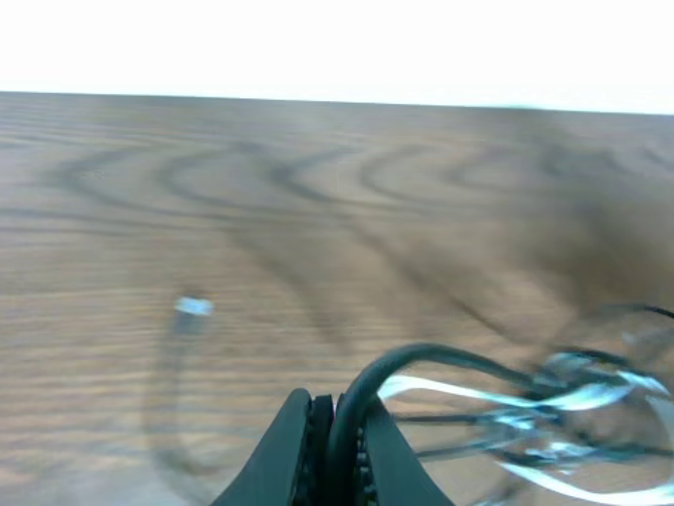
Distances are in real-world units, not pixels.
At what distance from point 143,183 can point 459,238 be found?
1.063 feet

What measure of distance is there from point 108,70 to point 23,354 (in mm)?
269

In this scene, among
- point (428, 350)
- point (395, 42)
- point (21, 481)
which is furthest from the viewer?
point (395, 42)

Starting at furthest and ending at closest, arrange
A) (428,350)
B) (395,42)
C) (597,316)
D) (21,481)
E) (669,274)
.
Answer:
1. (669,274)
2. (597,316)
3. (395,42)
4. (428,350)
5. (21,481)

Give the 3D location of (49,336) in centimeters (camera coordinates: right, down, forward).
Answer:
(-23.1, 6.7, 36.2)

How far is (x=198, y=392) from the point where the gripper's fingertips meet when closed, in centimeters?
30.9

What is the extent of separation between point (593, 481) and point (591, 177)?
350 mm

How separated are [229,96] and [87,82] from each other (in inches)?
5.40

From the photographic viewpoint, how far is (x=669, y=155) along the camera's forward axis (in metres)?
0.62

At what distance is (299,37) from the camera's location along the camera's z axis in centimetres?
43.2

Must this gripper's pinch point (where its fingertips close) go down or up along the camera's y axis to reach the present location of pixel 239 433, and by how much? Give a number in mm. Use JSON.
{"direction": "down", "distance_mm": 112}

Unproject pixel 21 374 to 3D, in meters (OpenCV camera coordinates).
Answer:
(-0.244, 0.094, 0.347)

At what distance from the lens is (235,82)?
18.64 inches

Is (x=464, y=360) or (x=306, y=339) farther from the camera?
(x=464, y=360)

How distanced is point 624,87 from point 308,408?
67.7 cm

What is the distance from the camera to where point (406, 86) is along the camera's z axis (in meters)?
0.52

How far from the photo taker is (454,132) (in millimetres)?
547

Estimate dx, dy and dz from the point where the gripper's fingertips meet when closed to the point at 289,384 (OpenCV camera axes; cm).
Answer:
(-3.9, 7.9, 29.6)

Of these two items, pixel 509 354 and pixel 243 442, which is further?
pixel 509 354

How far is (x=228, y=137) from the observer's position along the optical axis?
0.47 m

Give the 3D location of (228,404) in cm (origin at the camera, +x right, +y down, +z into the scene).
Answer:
(-9.0, 12.4, 37.3)

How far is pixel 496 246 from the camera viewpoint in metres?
0.50

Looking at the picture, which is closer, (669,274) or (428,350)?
(428,350)

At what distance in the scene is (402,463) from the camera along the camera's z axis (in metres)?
0.06

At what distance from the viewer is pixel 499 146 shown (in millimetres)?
554

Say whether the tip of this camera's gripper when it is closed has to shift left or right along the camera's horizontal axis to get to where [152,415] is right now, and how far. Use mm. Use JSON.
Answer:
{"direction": "left", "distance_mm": 144}

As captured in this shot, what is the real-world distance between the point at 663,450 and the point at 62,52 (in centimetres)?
68.5
